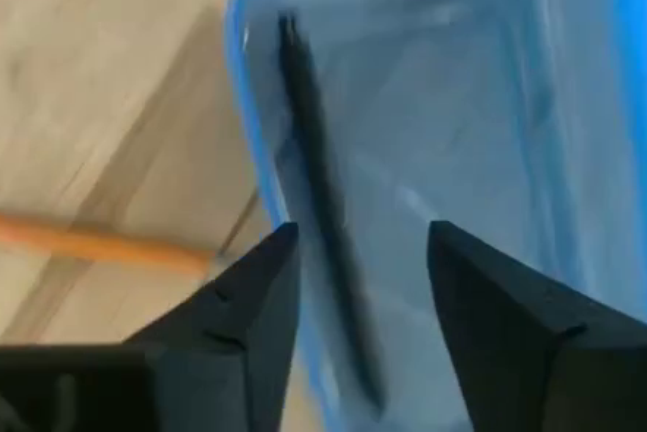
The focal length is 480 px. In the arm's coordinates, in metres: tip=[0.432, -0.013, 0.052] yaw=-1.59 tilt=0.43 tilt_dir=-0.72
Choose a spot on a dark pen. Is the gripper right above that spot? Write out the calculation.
Dark pen: pixel (328, 208)
Where the gripper would land: (312, 214)
Error right in the image ≈ 0.006 m
Error up in the image ≈ 0.002 m
Image right, in the arm's axes = (cos(yaw), sin(yaw)) = (cos(-1.59), sin(-1.59)) = (-0.019, -1.000)
Image up, in the arm's axes = (-sin(yaw), cos(yaw)) = (1.000, -0.019)
Move = error right × image right + error up × image up = 0.006 × (-0.019, -1.000) + 0.002 × (1.000, -0.019) = (0.002, -0.006) m
Target = tip + move = (0.432, -0.013) + (0.002, -0.006) = (0.434, -0.019) m
Length of the move = √(0.002² + (-0.006)²) = 0.006 m
Lined up (within 0.02 m)? 0.006 < 0.02, so yes
